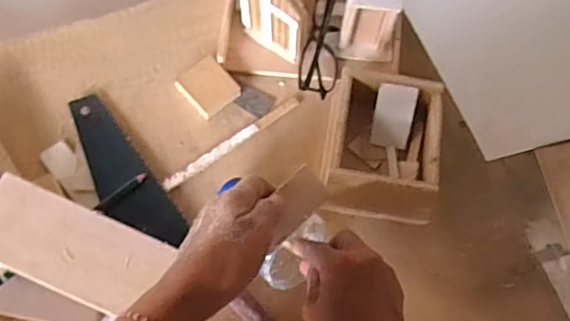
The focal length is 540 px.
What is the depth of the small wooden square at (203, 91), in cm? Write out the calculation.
Endpoints: (191, 67), (226, 105)
Real span ≈ 5.0 cm
Span in pixels = √((226 - 191)² + (105 - 67)²) = 52 px
Depth = focal length × real span / span in pixels = 540 × 5.0 / 52 = 51.9 cm
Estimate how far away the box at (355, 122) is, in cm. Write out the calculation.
Endpoints: (394, 74), (375, 218)
Real span ≈ 12.9 cm
Span in pixels = √((394 - 375)² + (218 - 74)²) = 145 px
Depth = focal length × real span / span in pixels = 540 × 12.9 / 145 = 48.0 cm
